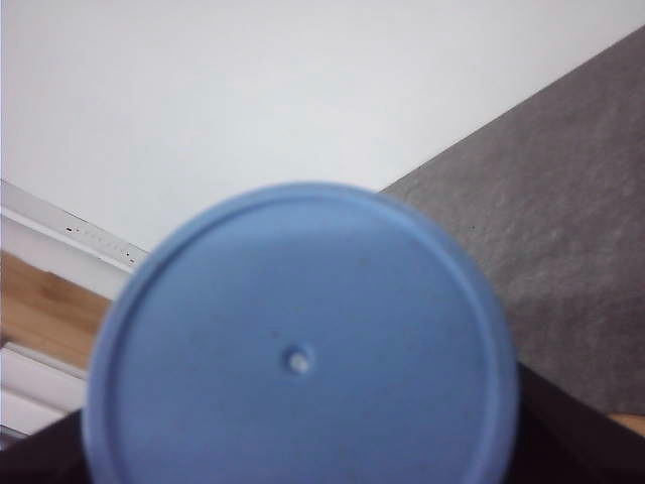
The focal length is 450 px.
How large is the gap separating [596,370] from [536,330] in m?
0.065

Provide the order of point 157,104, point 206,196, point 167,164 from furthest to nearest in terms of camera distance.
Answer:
point 206,196
point 167,164
point 157,104

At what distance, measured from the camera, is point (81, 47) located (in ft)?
2.180

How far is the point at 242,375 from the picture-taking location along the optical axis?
66mm

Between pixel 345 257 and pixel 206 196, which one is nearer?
pixel 345 257

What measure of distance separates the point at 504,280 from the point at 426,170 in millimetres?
342

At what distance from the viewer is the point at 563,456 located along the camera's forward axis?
6.9 centimetres

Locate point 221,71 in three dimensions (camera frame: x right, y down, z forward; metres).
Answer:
(-0.155, -0.239, 0.646)

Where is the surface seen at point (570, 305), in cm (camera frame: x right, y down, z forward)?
(18.3, 4.9, 35.0)

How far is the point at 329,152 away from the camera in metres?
0.741

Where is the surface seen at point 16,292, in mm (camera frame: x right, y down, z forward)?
(-108, 18, 157)

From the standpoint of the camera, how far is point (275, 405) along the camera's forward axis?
6.5 cm

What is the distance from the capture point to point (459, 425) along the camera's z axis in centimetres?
6.4

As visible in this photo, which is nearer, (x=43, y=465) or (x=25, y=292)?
(x=43, y=465)

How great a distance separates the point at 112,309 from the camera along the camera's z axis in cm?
7.2

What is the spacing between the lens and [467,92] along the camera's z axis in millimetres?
586

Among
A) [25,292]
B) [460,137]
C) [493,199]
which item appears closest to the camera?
[25,292]

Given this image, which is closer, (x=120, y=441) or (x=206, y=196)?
(x=120, y=441)

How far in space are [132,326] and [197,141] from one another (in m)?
0.764

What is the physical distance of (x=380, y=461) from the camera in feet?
0.206

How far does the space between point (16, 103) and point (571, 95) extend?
0.861 metres

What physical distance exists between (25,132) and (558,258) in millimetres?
921

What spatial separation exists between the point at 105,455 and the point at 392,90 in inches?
23.85
